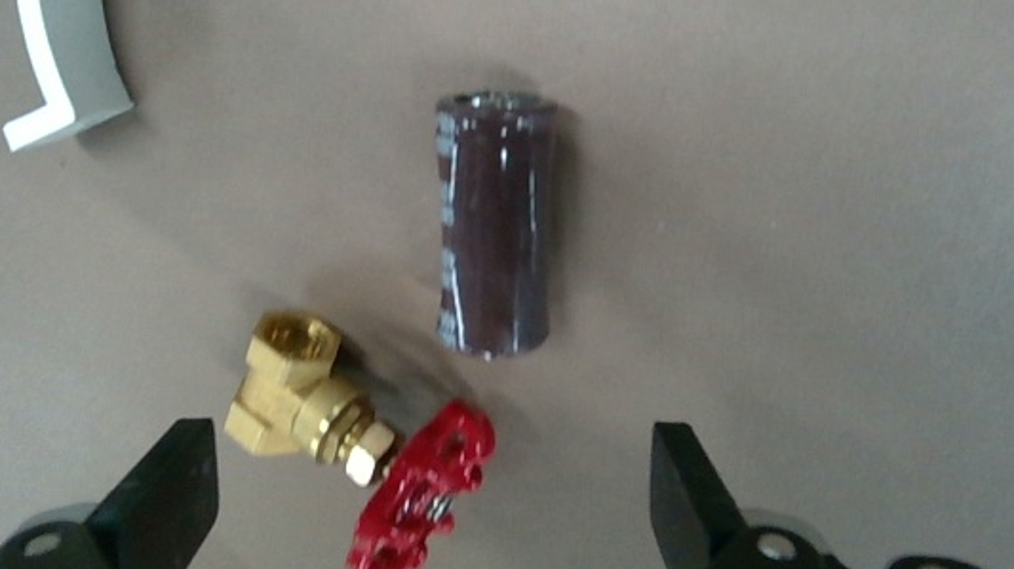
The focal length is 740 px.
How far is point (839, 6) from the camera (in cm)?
17.0
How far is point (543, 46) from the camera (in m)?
0.188
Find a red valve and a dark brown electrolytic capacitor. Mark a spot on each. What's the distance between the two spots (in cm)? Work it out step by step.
Red valve: pixel (438, 465), depth ~ 18.0 cm
Dark brown electrolytic capacitor: pixel (493, 136), depth ~ 16.7 cm
Difference across the image ~ 8.1 cm
Depth difference = 18.0 - 16.7 = 1.3 cm
Total distance = sqrt(difference across the image**2 + depth difference**2) = sqrt(8.1**2 + 1.3**2) = 8.2 cm
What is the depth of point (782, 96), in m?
0.177
